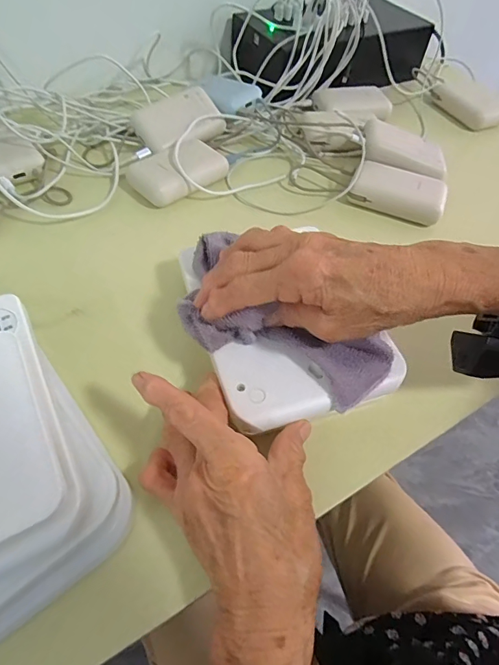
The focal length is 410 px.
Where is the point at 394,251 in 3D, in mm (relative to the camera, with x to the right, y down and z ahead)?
(91, -51, 259)

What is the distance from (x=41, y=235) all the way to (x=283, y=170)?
0.284m

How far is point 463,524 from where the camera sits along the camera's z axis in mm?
987

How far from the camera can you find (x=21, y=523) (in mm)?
196

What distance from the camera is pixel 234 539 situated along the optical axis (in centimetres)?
21.0

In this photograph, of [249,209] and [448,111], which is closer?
[249,209]

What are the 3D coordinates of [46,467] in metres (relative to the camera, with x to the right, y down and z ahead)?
(-0.106, 0.070, 0.216)

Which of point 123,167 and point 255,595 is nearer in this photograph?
point 255,595

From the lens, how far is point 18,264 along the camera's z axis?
37.9cm

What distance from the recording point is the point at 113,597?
24.2cm

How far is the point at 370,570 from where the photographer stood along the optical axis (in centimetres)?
50.6

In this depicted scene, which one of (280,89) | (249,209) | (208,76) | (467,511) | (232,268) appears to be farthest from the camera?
(467,511)

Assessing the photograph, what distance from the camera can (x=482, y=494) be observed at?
3.362 ft

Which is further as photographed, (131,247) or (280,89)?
(280,89)

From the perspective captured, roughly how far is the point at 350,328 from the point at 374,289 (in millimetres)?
29

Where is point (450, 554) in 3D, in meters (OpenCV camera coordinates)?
(0.253, 0.280, 0.521)

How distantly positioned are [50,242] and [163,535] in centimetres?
29.4

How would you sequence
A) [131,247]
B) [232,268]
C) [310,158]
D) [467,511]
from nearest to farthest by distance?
[232,268]
[131,247]
[310,158]
[467,511]

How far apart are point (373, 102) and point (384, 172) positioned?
6.23 inches

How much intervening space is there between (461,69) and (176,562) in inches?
33.80

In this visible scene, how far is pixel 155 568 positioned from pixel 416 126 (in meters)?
0.650

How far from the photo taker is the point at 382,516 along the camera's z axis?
1.838ft

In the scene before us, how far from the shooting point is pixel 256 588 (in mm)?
204
